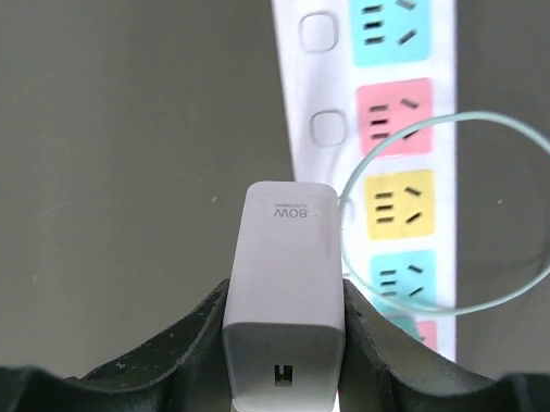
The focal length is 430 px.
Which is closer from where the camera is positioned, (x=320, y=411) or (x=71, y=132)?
(x=320, y=411)

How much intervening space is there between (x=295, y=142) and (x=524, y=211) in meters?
0.14

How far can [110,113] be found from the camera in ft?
0.78

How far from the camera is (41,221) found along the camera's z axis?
0.848 feet

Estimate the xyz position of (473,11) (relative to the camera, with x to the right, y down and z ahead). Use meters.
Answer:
(0.098, -0.096, 0.208)

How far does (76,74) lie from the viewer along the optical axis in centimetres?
23.2

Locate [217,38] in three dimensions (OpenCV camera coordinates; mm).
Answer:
(-29, -85, 221)

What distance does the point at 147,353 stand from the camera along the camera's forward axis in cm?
8.3

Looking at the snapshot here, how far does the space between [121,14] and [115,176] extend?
8.4 cm

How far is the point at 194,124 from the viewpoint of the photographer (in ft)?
0.77

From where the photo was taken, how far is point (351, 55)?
191 mm

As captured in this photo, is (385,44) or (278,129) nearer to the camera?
(385,44)

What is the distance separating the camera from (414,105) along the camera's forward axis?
0.640ft

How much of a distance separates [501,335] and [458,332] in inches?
1.11

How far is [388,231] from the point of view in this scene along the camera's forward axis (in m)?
0.21

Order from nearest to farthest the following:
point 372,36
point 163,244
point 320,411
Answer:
point 320,411 < point 372,36 < point 163,244

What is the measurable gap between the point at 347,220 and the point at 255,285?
110mm

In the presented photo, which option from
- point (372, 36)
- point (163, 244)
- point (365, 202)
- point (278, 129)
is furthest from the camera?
point (163, 244)

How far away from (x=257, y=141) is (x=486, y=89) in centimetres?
12.3

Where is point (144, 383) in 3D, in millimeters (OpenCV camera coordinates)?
(-20, 27, 65)

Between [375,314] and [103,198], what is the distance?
0.19 meters

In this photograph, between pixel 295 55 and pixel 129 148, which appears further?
pixel 129 148

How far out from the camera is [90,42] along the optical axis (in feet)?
0.74
